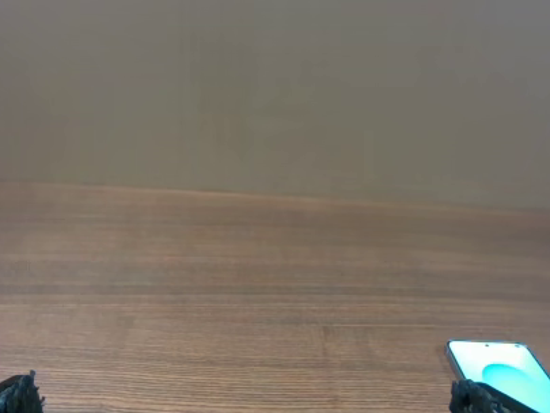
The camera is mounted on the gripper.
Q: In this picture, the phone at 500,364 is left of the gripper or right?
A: Right.
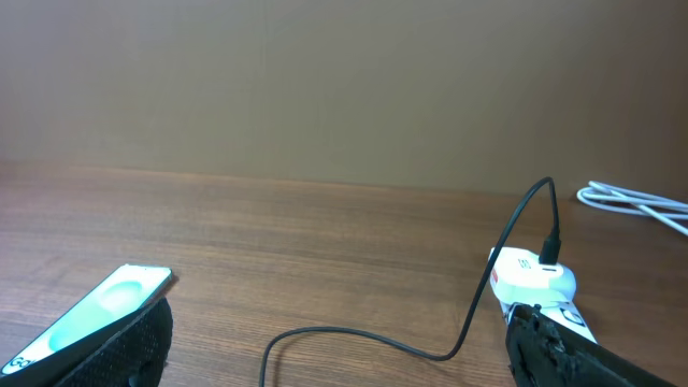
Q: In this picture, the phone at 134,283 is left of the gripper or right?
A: Left.
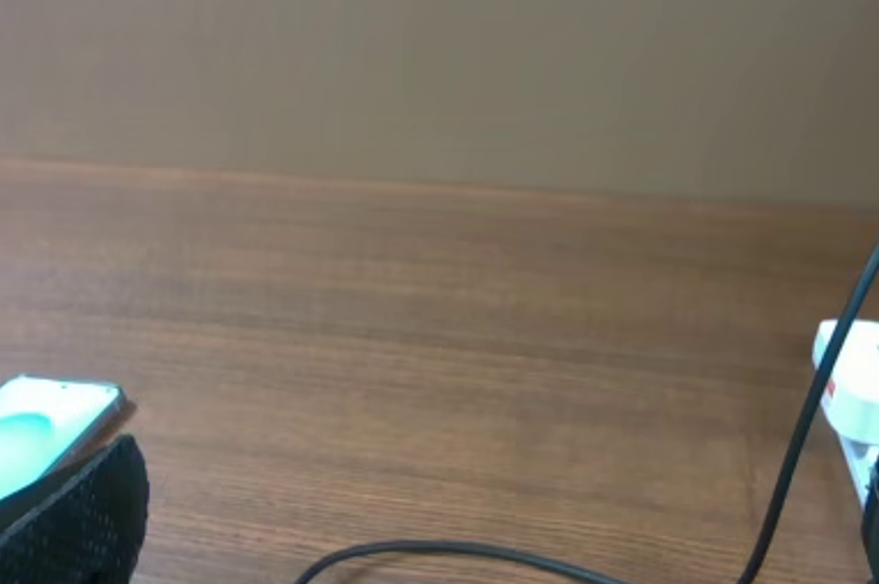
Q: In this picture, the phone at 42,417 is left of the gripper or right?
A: Left.
